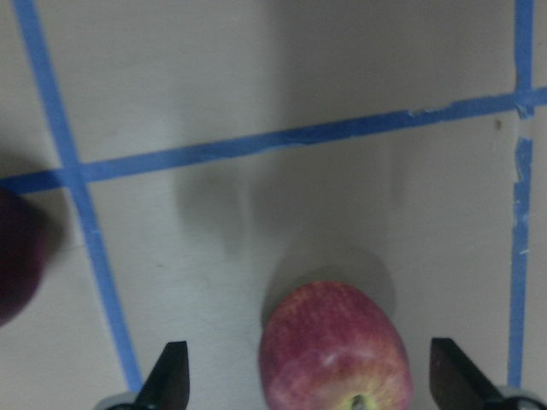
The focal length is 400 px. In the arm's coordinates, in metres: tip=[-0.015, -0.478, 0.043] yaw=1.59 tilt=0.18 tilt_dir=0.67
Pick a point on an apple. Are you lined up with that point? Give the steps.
Apple: pixel (333, 354)
Spot straight below the gripper: (294, 309)
Gap right in the picture ≈ 0.014 m
Gap up in the picture ≈ -0.009 m
Picture right, in the arm's axes = (cos(yaw), sin(yaw)) = (cos(1.59), sin(1.59)) = (-0.019, 1.000)
Picture up, in the arm's axes = (-sin(yaw), cos(yaw)) = (-1.000, -0.019)
Move = gap right * picture right + gap up * picture up = 0.014 * (-0.019, 1.000) + (-0.009) * (-1.000, -0.019) = (0.009, 0.014) m
Goal = tip + move = (-0.015, -0.478) + (0.009, 0.014) = (-0.006, -0.464) m
Length of the move = sqrt(0.009^2 + 0.014^2) = 0.017 m
Lined up (within 0.02 m)? 0.017 < 0.02, so yes
